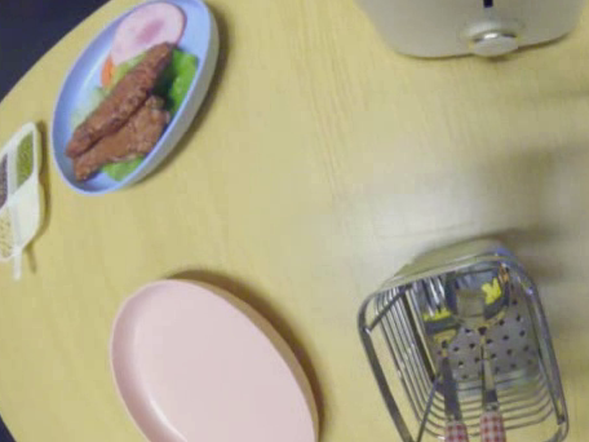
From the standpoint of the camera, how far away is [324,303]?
27.9 cm

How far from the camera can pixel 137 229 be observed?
1.163 feet

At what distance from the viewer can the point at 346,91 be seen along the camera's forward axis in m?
0.278

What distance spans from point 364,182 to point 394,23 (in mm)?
120

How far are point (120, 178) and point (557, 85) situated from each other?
334 mm

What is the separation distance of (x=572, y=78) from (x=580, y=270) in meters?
0.151

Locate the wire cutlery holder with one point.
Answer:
(464, 353)

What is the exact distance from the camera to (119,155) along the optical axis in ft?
1.030

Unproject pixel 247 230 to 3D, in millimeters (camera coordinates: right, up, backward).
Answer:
(-35, -7, -305)

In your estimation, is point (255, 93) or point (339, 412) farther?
point (255, 93)

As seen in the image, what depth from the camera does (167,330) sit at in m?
0.333

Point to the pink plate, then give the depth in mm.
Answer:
(213, 385), 317 mm

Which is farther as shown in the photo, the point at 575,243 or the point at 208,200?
the point at 208,200

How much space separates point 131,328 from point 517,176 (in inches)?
13.03

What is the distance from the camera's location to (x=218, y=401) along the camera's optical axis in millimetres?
316

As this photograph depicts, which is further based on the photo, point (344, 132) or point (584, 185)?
point (344, 132)

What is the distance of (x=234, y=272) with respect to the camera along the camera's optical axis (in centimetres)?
30.9

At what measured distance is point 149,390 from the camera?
346 mm

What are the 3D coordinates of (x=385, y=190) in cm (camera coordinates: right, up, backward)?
(5.7, 2.3, -26.4)

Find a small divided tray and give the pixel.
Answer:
(17, 181)
